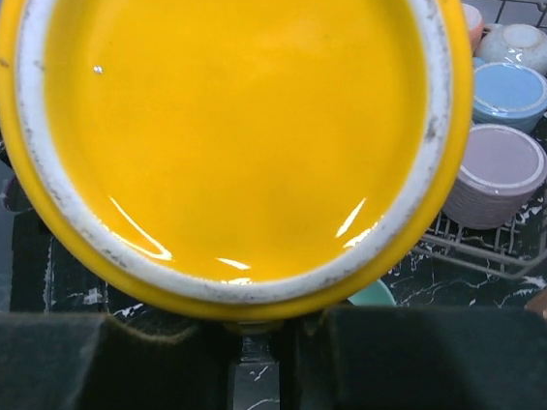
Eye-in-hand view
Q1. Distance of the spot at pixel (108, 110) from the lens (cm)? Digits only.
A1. 7.6

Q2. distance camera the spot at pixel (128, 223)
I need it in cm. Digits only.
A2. 7.2

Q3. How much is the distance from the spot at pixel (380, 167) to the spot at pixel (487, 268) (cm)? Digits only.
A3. 43.8

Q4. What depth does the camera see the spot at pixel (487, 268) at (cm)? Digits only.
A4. 43.4

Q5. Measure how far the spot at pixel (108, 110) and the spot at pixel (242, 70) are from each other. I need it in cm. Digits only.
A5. 2.8

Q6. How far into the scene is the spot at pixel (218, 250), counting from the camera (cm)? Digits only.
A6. 7.1

